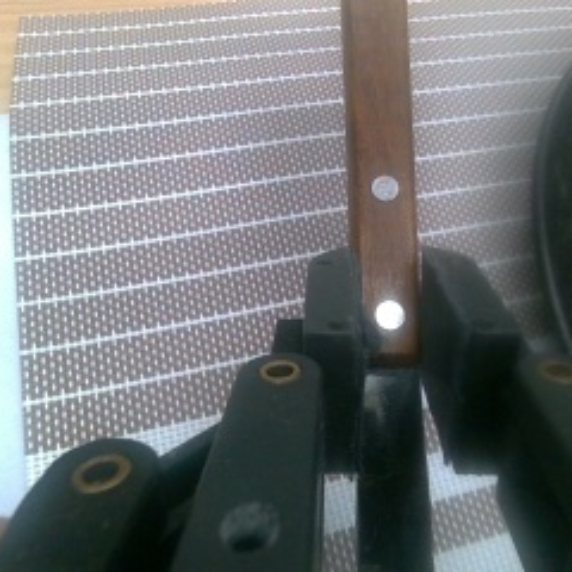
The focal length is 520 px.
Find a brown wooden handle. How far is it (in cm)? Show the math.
Position in the image: (375, 29)
Endpoints: (350, 184), (414, 181)
Span in the image = sqrt((414 - 350)**2 + (184 - 181)**2) = 64 px
True span ~ 1.3 cm
Distance from the camera = focal length * true span / span in the image = 520 * 1.3 / 64 = 10.6 cm
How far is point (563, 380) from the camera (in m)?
0.07
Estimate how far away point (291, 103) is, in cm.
16.4
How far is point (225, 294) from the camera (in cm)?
13.8
